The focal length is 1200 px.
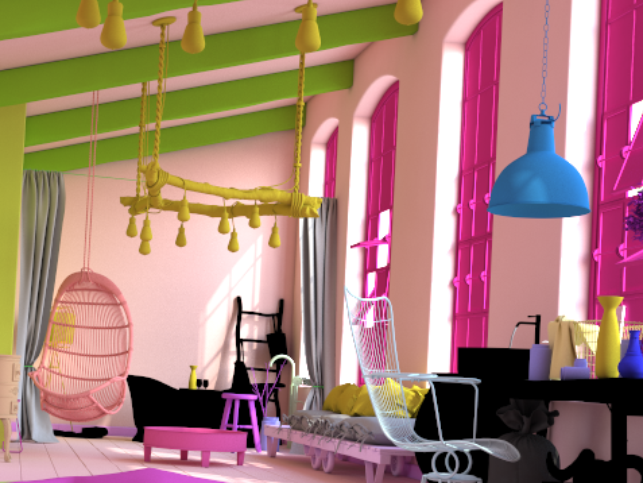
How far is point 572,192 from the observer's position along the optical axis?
6323 mm

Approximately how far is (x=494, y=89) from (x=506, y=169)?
3.17 m

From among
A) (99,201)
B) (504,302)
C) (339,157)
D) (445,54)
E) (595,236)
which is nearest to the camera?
(595,236)

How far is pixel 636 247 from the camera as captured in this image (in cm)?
716

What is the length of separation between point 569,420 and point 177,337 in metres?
7.54

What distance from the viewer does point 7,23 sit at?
7.85 m

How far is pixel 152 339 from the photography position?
14085 millimetres

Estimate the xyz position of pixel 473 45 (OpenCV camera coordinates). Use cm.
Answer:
(121, -157, 1006)

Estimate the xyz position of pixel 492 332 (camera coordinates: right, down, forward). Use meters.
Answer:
(1.20, 0.65, 8.58)

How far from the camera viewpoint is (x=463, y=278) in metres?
9.82

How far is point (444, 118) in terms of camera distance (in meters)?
10.1

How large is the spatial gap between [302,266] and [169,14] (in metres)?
4.03

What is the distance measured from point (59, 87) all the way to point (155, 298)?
4672 mm

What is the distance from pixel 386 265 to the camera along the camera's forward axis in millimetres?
12550

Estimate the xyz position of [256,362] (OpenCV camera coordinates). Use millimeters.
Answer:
(-777, 1453, 14375)

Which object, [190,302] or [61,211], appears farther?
[190,302]

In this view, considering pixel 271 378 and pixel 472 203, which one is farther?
pixel 271 378

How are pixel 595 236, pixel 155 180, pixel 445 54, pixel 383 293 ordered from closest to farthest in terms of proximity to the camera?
1. pixel 595 236
2. pixel 155 180
3. pixel 445 54
4. pixel 383 293

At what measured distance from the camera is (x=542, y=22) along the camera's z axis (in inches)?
325

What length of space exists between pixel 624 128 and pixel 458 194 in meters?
2.64

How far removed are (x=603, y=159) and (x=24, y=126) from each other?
5.42 meters

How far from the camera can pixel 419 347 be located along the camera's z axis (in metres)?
10.0

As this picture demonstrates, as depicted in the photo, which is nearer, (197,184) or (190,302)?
(197,184)
